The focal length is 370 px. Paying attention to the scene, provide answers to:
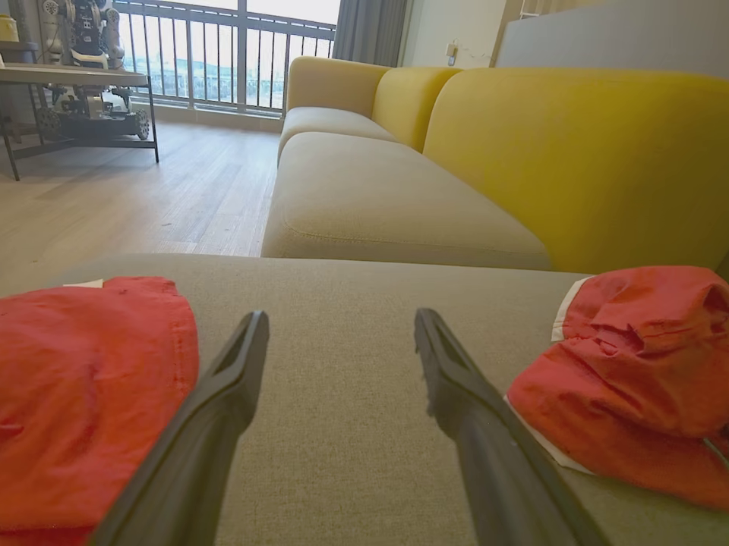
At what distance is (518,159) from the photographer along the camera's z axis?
972mm

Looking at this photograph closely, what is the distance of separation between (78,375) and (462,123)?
1.36m

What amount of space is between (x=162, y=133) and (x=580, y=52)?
111.90 inches

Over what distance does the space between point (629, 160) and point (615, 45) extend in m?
0.68

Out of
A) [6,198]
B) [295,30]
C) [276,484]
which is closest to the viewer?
[276,484]

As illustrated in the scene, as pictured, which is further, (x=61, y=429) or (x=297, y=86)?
(x=297, y=86)

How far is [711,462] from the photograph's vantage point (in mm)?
236

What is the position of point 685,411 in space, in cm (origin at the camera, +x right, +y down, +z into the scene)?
(19.7, 8.5, 22.8)

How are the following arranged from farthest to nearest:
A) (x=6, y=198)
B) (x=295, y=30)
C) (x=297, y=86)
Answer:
1. (x=295, y=30)
2. (x=297, y=86)
3. (x=6, y=198)

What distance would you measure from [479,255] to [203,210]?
4.182ft

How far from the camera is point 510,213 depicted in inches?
38.15

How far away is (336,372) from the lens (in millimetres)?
281

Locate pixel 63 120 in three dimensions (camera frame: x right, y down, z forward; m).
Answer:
(-1.893, -0.972, 2.196)

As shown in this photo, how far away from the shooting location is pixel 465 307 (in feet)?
1.29

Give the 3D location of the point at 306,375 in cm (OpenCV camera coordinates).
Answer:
(-4.3, 7.7, 27.3)

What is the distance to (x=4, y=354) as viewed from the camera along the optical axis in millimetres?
177

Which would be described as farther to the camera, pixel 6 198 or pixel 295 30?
pixel 295 30

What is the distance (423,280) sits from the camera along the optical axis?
0.45 m

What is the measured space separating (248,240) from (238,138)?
2088 millimetres

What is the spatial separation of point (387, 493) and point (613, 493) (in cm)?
14.5

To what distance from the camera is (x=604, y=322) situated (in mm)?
264

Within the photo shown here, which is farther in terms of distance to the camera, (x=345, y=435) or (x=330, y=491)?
(x=345, y=435)

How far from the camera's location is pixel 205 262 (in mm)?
419
